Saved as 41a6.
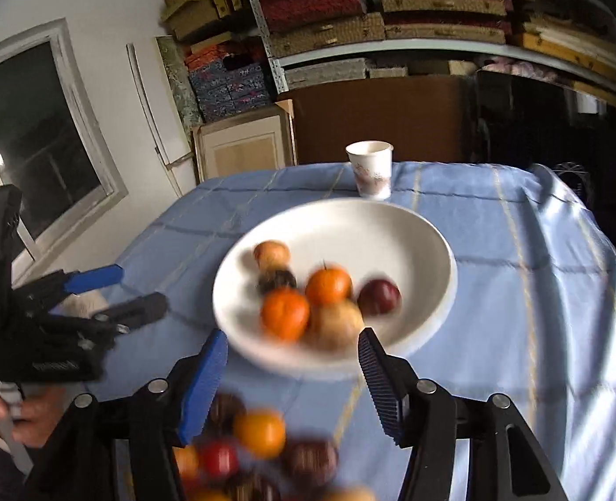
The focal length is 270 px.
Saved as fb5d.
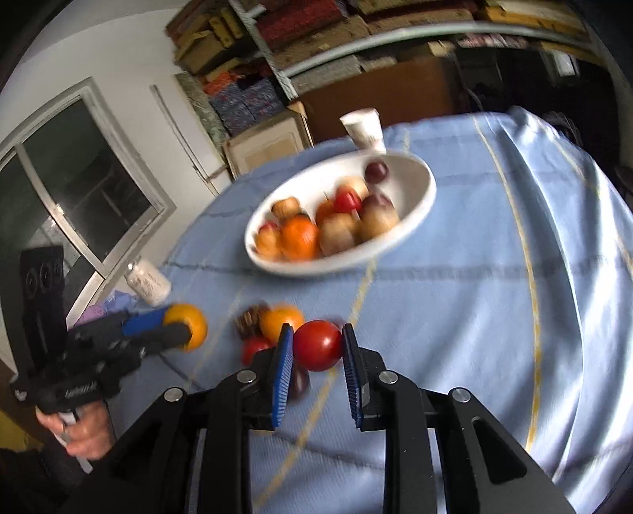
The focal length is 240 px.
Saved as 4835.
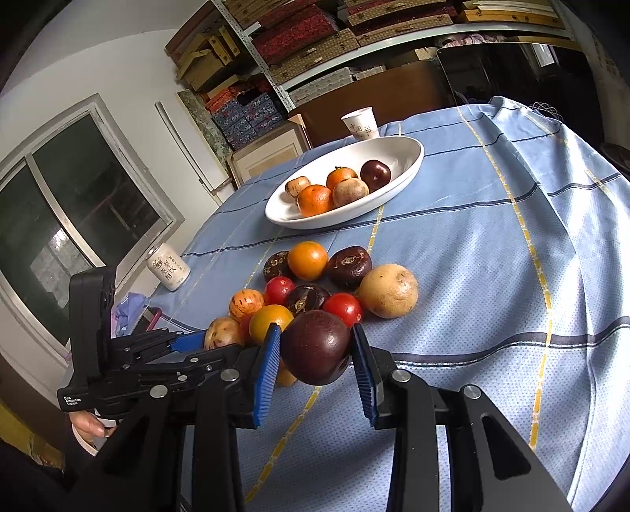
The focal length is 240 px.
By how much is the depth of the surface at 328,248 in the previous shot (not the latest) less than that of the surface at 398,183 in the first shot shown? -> 21.5 centimetres
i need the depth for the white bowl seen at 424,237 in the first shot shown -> 29.4 centimetres
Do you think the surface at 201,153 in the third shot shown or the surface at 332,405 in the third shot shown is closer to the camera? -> the surface at 332,405 in the third shot shown
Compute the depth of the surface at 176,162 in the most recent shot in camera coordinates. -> 131.0 centimetres
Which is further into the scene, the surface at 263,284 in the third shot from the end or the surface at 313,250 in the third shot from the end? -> the surface at 313,250 in the third shot from the end
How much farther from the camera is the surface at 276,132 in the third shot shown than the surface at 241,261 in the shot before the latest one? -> 99.4 centimetres
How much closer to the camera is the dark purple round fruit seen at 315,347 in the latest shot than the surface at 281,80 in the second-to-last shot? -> 96.6 centimetres
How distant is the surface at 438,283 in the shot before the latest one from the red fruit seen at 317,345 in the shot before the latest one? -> 13.4 centimetres
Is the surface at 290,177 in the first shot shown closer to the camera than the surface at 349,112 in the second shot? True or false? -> true
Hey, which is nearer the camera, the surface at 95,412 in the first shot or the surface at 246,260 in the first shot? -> the surface at 95,412 in the first shot
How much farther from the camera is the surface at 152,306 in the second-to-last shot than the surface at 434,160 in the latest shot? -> 8.0 centimetres
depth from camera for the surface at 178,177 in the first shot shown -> 147.4 centimetres
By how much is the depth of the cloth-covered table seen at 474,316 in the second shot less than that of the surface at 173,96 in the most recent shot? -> 100.8 centimetres
